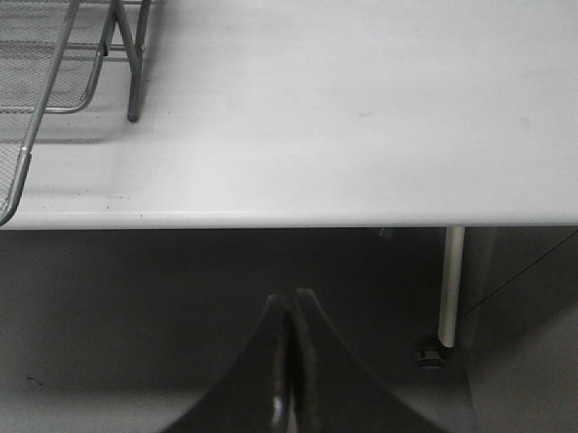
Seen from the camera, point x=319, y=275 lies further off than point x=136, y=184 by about 0.717 m.
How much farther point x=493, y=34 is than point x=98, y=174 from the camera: 0.116 m.
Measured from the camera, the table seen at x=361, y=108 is 0.483 m away.
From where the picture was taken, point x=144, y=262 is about 1.151 m away.
